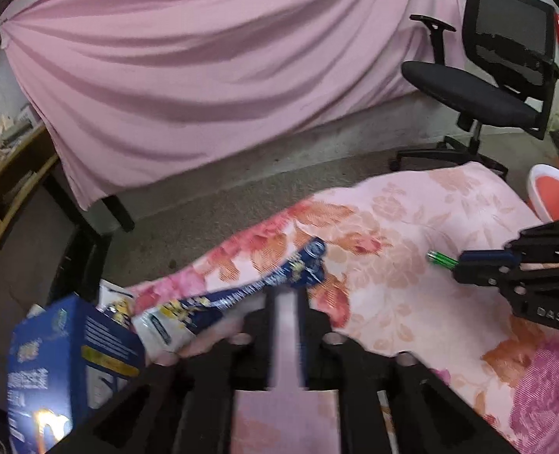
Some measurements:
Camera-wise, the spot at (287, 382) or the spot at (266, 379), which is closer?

The spot at (266, 379)

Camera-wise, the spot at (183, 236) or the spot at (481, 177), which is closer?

The spot at (481, 177)

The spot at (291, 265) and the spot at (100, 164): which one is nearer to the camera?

The spot at (291, 265)

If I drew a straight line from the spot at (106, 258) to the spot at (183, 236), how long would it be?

49.2 cm

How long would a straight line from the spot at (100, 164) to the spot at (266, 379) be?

97.5 cm

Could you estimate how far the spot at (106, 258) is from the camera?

98.0 cm

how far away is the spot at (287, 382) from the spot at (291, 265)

7.0 cm

